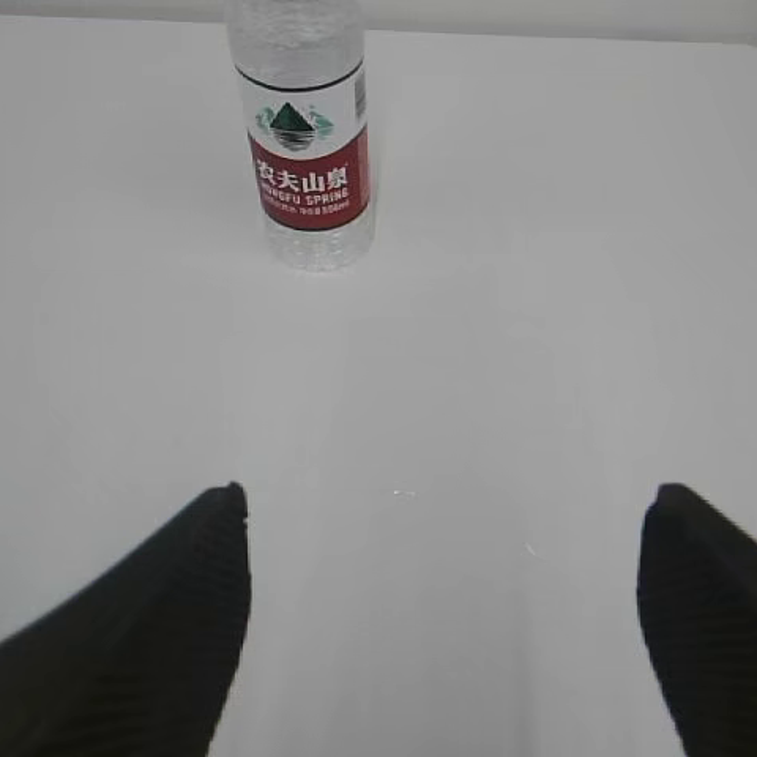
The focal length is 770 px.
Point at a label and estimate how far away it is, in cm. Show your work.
Pixel: (306, 133)
Edge pixels: (252, 152), (366, 145)
Size in the image = sqrt((366 - 252)^2 + (152 - 145)^2) = 114 px
Physical size ≈ 6.0 cm
Distance = focal length * physical size / size in the image = 770 * 6.0 / 114 = 40.5 cm
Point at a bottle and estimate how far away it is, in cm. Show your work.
Pixel: (295, 48)
Edge pixels: (249, 136), (366, 131)
Size in the image = sqrt((366 - 249)^2 + (136 - 131)^2) = 117 px
Physical size ≈ 5.9 cm
Distance = focal length * physical size / size in the image = 770 * 5.9 / 117 = 38.8 cm
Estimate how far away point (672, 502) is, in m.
0.11
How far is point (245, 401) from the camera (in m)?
0.39
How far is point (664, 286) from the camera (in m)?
0.46
